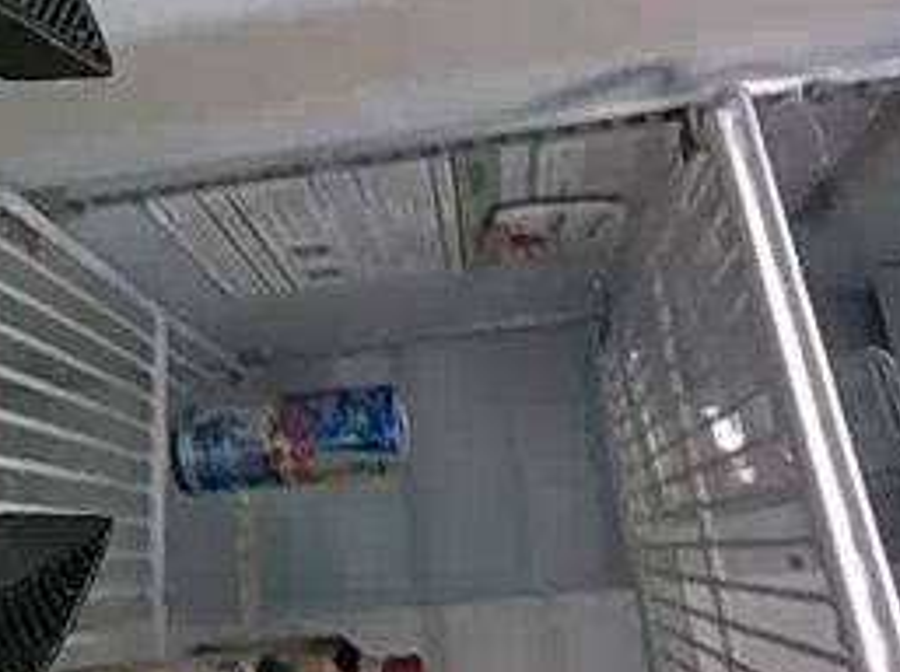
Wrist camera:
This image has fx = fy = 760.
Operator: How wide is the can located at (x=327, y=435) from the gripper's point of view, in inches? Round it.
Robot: 2 in
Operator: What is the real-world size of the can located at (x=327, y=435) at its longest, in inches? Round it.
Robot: 5 in
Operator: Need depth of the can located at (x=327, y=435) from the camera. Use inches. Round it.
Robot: 16 in
